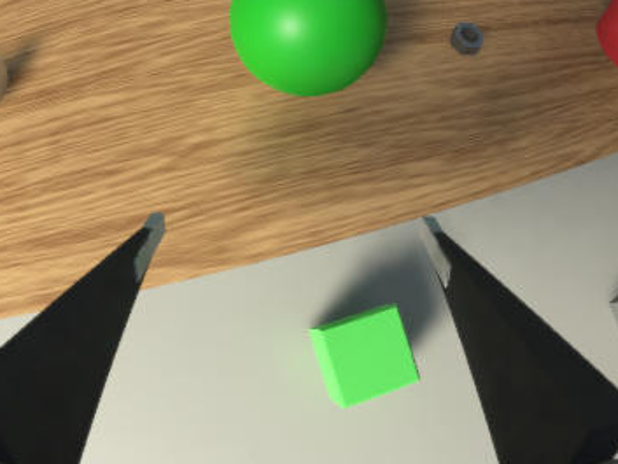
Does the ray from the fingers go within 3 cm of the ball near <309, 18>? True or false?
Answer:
false
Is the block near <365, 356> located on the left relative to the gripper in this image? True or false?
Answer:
false
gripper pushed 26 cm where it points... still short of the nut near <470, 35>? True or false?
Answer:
false
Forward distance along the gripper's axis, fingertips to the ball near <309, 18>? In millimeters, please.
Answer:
29 mm
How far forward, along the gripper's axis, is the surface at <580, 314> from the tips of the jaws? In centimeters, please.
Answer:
1.7 cm
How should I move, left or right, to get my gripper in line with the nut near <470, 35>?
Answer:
right
